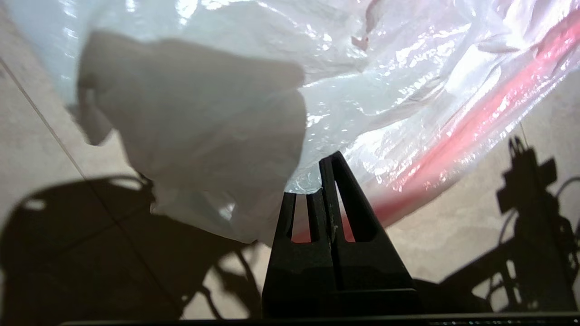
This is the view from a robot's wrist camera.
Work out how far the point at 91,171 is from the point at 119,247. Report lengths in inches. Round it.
4
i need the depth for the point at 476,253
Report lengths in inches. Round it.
20
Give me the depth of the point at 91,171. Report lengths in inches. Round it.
13
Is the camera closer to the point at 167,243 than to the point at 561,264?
Yes
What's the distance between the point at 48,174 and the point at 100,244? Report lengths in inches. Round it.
4
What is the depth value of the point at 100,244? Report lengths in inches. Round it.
14
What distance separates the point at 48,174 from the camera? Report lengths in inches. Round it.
13
